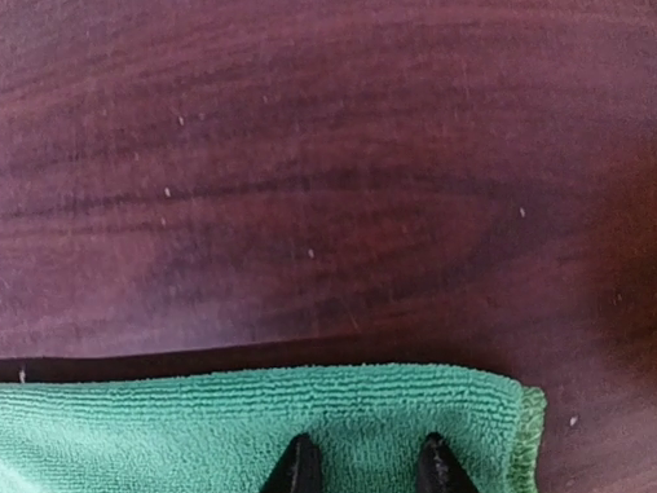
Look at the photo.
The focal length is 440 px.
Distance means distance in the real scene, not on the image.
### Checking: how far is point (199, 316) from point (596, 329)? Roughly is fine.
~9 cm

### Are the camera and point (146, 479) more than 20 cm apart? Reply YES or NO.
NO

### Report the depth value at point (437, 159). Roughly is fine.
~9 cm

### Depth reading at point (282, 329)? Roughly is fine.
~10 cm

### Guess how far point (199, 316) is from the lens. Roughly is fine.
~10 cm

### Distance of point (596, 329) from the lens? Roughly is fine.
~9 cm

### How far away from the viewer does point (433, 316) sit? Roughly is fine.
~9 cm

